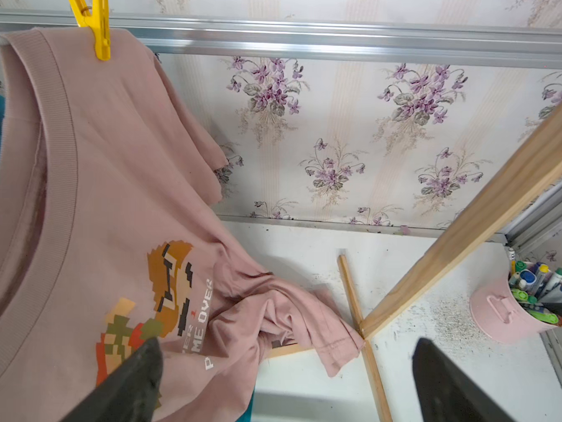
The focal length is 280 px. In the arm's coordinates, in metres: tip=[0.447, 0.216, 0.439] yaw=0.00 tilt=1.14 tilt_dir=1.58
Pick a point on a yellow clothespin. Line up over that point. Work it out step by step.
Yellow clothespin: pixel (95, 19)
Spot straight below the gripper: (285, 417)
Offset right in the image ≈ -0.139 m
Offset up in the image ≈ 0.196 m
Image right, in the arm's axes = (cos(yaw), sin(yaw)) = (cos(0.00), sin(0.00)) = (1.000, 0.000)
Image up, in the arm's axes = (-sin(yaw), cos(yaw)) = (0.000, 1.000)
Move = offset right × image right + offset up × image up = -0.139 × (1.000, 0.000) + 0.196 × (0.000, 1.000) = (-0.139, 0.196) m
Target = tip + move = (0.447, 0.216) + (-0.139, 0.196) = (0.308, 0.412) m
Distance to move = √((-0.139)² + 0.196²) = 0.240 m
Lined up to begin with (within 0.02 m)? 0.240 ≥ 0.02, so no
